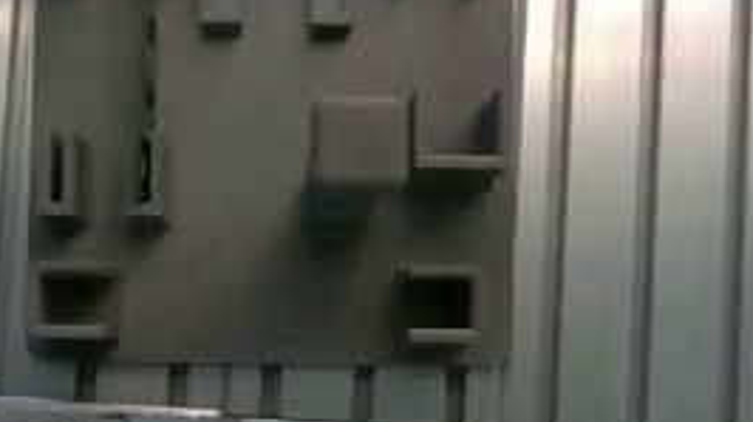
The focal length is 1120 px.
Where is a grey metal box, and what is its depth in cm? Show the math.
Pixel: (278, 83)
Opposite edges: (35, 114), (513, 114)
Apparent size = 513 − 35 = 478 px
True size ≈ 20.2 cm
Distance = focal length × true size ÷ apparent size = 1120 × 20.2 ÷ 478 = 47.3 cm
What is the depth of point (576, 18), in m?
0.496
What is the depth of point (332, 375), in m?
0.483
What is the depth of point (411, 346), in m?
0.479
